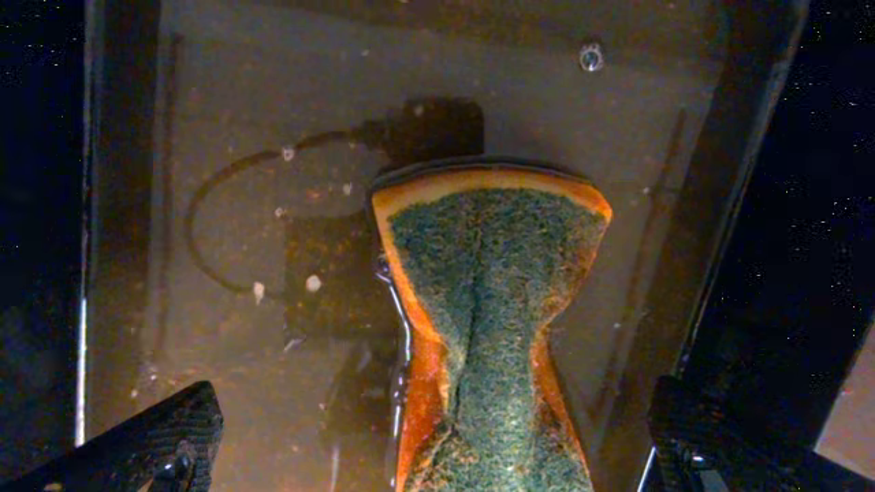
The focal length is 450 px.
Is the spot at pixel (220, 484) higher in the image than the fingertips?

no

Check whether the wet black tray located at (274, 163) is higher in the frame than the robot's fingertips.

yes

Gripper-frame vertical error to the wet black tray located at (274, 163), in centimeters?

4.1 centimeters up

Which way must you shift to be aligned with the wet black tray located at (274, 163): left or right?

left

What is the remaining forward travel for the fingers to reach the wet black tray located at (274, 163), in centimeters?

4.4 centimeters

